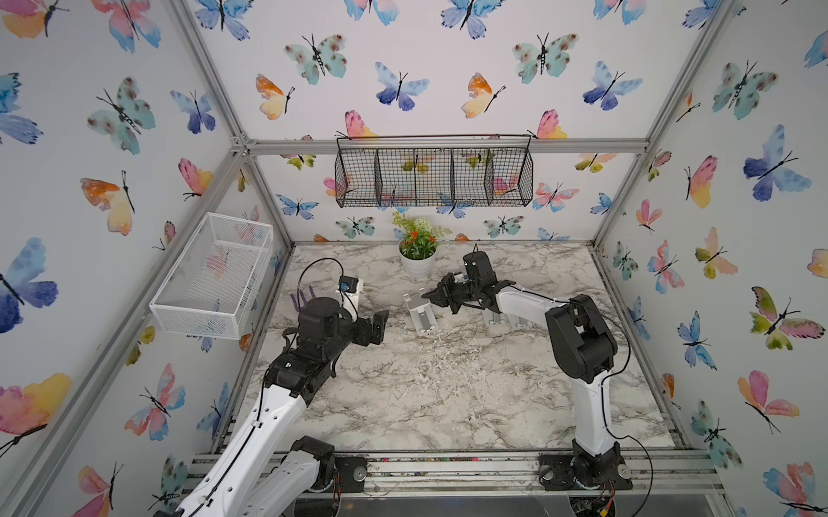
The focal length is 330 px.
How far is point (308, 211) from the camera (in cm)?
116.8
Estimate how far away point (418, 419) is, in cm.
83.8
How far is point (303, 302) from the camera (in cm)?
106.7
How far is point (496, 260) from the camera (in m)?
1.19
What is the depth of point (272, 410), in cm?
47.8
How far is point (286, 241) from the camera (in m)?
1.23
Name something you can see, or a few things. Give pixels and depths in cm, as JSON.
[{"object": "white flower pot", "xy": [414, 269], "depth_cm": 108.2}, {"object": "green artificial plant", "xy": [420, 242], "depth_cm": 98.3}]
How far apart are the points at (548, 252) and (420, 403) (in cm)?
71.9
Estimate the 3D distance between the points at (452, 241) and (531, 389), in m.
0.63
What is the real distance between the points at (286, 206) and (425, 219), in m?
0.50
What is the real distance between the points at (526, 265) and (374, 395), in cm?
68.2
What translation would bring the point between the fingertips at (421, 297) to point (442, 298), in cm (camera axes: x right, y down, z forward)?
5.6, 0.0, -6.1
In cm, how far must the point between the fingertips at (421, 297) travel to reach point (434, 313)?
12.5
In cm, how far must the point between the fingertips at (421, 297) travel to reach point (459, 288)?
12.8
